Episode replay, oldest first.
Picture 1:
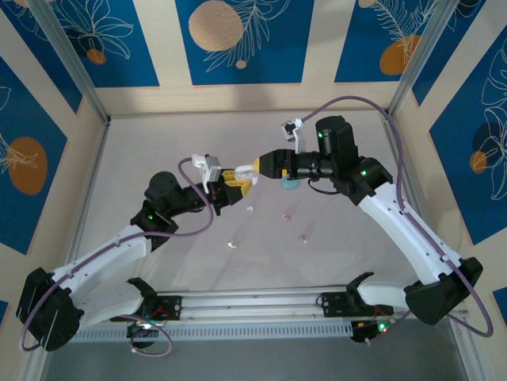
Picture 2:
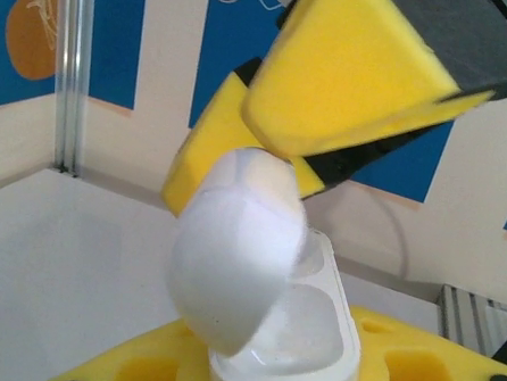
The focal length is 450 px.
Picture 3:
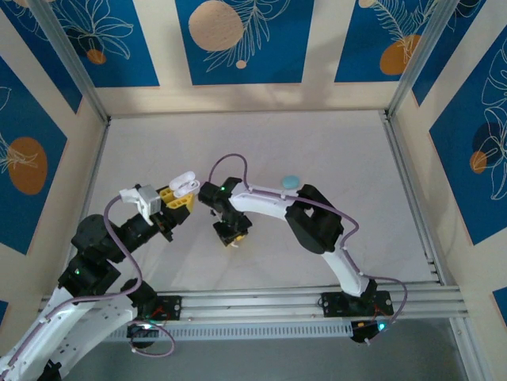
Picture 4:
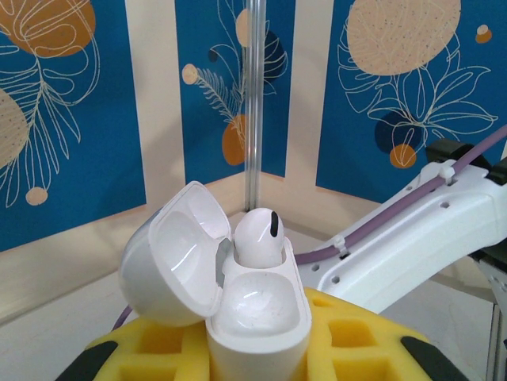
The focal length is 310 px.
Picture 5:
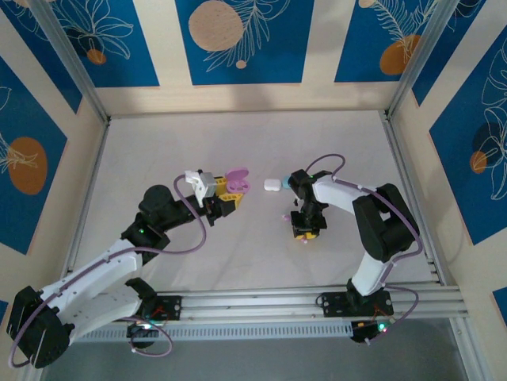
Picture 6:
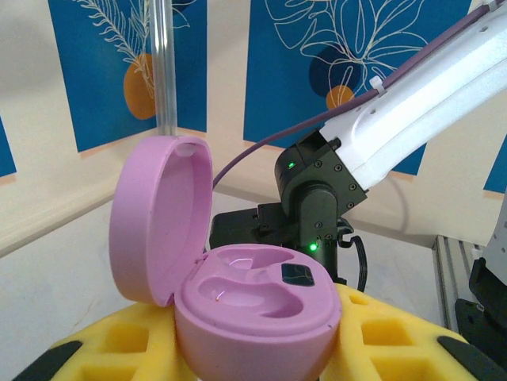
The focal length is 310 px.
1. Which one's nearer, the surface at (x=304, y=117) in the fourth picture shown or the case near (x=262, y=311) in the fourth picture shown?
It looks like the case near (x=262, y=311) in the fourth picture shown is nearer.
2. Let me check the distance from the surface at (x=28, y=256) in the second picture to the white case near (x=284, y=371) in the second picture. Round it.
I get 62 centimetres.
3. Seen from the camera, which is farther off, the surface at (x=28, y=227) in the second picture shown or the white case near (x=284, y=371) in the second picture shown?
The surface at (x=28, y=227) in the second picture shown, I'd say.
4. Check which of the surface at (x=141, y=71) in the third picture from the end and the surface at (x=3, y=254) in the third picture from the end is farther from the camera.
The surface at (x=141, y=71) in the third picture from the end, it's more distant.
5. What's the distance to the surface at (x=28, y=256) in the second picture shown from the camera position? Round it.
The depth is 60 centimetres.
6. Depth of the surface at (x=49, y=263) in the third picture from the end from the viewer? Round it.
It's roughly 63 centimetres from the lens.
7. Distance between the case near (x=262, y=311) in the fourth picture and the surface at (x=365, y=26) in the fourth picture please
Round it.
About 83 centimetres, straight-line.
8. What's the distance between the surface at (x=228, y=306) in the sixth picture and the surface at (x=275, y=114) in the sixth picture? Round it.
Looks like 71 centimetres.
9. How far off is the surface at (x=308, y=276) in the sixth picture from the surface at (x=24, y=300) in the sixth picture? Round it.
About 53 centimetres, straight-line.
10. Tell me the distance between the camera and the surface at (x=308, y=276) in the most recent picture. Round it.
Close to 8 centimetres.
